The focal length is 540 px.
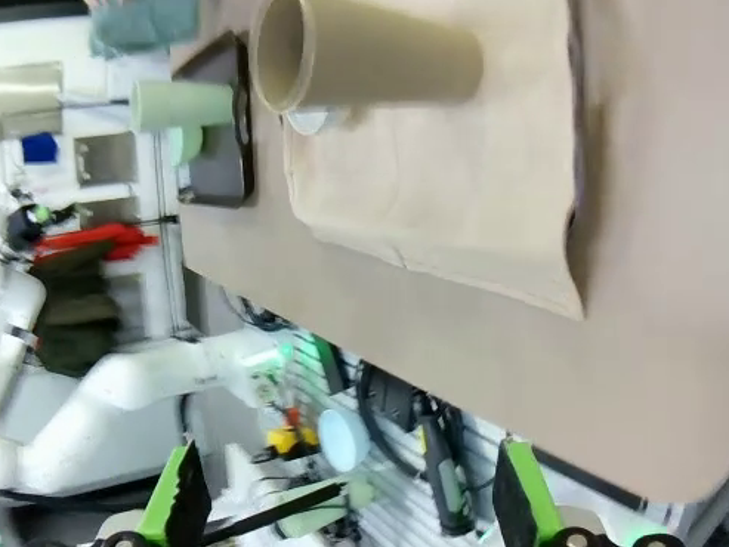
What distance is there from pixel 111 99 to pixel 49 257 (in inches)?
52.53

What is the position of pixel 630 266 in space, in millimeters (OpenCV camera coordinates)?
(177, -6, 327)

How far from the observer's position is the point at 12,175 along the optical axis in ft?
11.267

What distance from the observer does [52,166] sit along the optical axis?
11.812 ft

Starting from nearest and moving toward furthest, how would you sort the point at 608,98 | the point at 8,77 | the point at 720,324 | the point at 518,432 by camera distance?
the point at 720,324 → the point at 608,98 → the point at 518,432 → the point at 8,77

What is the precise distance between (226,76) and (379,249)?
467 mm

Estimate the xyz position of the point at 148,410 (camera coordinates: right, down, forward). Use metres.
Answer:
(-1.875, 1.179, 4.303)

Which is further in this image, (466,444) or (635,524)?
(466,444)

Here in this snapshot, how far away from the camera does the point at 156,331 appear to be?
4.434m

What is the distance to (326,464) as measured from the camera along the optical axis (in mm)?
1056

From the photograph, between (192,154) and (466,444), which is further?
(192,154)

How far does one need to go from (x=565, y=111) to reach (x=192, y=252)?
3.141ft

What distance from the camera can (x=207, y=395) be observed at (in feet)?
14.465

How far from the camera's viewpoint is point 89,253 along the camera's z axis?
3696 mm

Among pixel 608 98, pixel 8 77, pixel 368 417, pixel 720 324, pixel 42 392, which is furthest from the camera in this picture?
pixel 42 392

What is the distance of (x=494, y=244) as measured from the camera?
392 mm

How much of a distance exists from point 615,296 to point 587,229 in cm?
5.0

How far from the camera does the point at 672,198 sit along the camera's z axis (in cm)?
29.3

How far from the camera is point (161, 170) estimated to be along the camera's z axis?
4.208 metres

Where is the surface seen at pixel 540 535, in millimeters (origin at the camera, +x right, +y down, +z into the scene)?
(35, 51, 93)

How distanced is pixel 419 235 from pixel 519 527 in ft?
1.210

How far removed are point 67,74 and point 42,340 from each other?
2080mm
